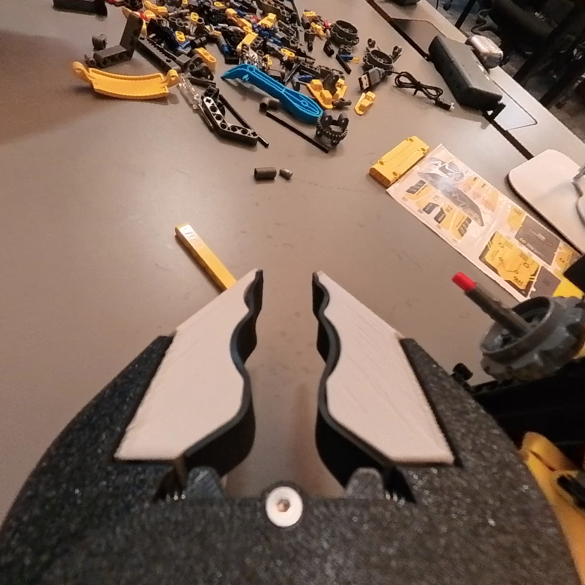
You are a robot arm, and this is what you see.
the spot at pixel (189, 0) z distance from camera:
333 mm
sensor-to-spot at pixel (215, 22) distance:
330 mm
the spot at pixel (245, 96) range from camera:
295 mm
